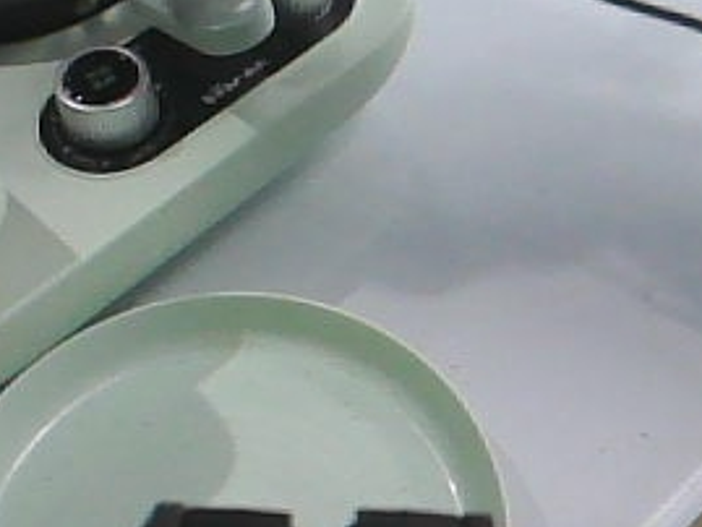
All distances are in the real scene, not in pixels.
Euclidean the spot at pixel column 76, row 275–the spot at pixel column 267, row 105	0.091 m
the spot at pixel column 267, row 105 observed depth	0.449 m
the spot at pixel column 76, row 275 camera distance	0.415 m
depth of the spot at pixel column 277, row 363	0.447 m
